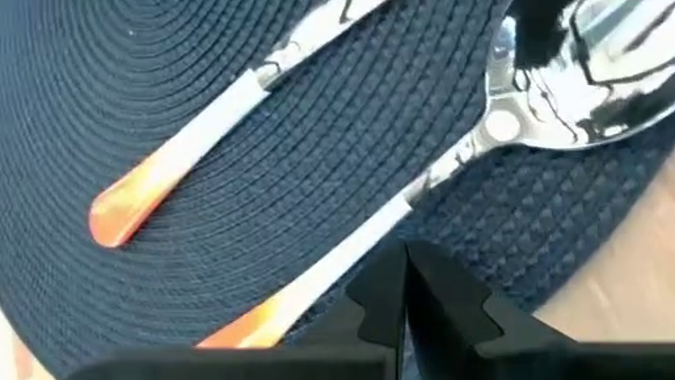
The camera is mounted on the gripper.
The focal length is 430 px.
Along the camera's viewing axis, the point at (228,77) is 159 mm out.
Seen from the camera, the point at (279,54) lies at a depth of 147 mm.
The point at (250,266) appears at a camera distance of 152 mm.
The camera sees the point at (439,300) at a depth of 73 mm.
